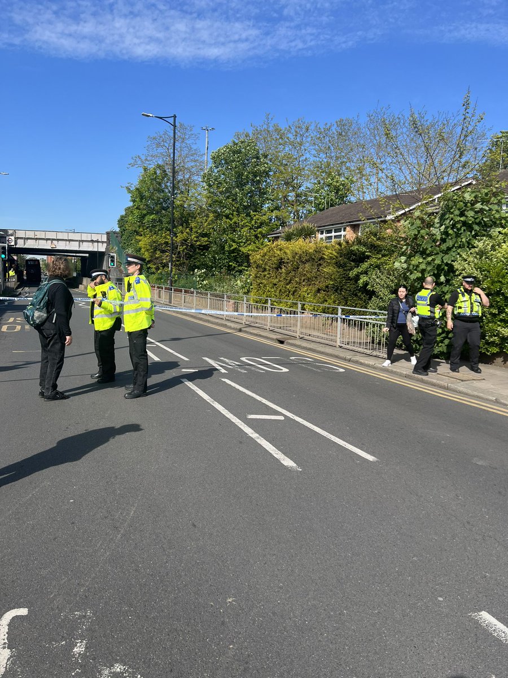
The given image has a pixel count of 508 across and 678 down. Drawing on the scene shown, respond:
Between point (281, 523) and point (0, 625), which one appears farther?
point (281, 523)

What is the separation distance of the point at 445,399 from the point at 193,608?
22.4 feet

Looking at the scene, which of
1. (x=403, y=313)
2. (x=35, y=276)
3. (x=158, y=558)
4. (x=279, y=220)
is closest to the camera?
(x=158, y=558)

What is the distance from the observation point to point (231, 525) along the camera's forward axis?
394 centimetres

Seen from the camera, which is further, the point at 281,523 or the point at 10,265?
the point at 10,265

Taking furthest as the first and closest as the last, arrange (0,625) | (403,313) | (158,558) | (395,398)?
(403,313) > (395,398) > (158,558) > (0,625)

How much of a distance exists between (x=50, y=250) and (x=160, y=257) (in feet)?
124

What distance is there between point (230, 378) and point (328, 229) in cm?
2544

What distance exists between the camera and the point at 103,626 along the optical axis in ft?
9.16

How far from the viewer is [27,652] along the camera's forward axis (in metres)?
2.60

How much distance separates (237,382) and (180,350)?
15.2 feet

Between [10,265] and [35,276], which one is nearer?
[10,265]

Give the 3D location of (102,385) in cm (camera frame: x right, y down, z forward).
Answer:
(-257, 79, 903)

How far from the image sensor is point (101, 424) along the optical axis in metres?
6.56

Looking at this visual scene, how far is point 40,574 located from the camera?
3.25 m

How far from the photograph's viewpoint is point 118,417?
22.7ft

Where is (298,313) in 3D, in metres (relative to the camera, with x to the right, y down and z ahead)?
(1.41, -0.82, 16.94)

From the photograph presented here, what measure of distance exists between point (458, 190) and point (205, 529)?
12.1m

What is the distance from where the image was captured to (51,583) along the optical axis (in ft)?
10.4

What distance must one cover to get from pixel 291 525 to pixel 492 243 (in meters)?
9.69

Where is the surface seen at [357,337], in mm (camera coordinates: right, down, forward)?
(2738, -37, 14055)

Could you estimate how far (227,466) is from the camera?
5.16 meters

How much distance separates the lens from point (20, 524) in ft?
12.8
